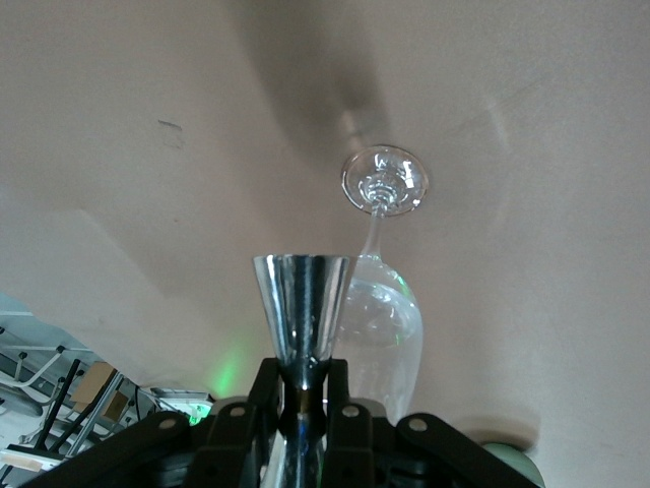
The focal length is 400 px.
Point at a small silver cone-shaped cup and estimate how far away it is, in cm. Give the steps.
Position in the image: (303, 289)
Edge pixels: (302, 255), (302, 389)
Size in the image = 389 - 255 = 134 px
Actual size: about 4.9 cm
Depth = focal length * actual size / size in the image = 400 * 4.9 / 134 = 14.6 cm
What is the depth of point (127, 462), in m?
0.10
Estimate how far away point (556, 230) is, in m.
0.32
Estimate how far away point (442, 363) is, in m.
0.51
